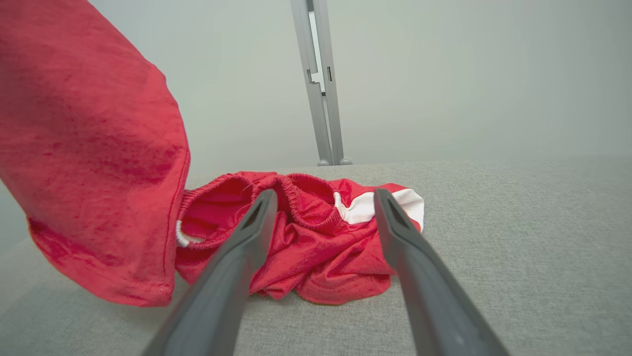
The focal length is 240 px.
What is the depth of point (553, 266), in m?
0.19
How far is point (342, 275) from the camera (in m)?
0.20
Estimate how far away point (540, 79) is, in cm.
53.2
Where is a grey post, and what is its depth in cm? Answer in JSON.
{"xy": [323, 99], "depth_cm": 67.1}
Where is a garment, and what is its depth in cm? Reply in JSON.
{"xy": [316, 267], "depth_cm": 20.4}
